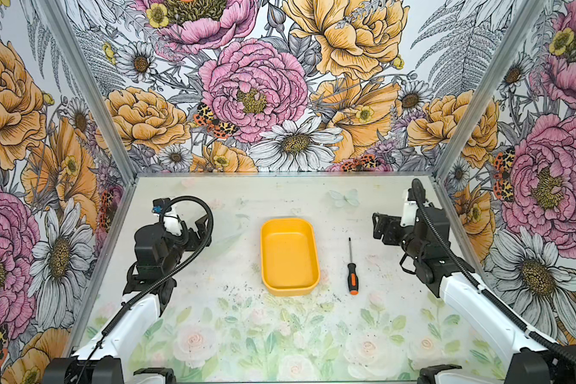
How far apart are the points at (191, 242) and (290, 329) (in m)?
0.36
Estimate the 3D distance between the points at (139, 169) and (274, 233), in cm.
61.3
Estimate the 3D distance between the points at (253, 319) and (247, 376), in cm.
14.1
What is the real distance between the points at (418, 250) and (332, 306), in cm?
32.3
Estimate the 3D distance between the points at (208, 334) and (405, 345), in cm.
51.6
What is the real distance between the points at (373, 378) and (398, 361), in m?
0.08
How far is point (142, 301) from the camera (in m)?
0.58
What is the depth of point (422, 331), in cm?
87.0
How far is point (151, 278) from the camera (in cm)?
67.3
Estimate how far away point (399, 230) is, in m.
0.77
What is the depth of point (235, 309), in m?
0.91
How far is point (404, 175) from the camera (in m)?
1.25
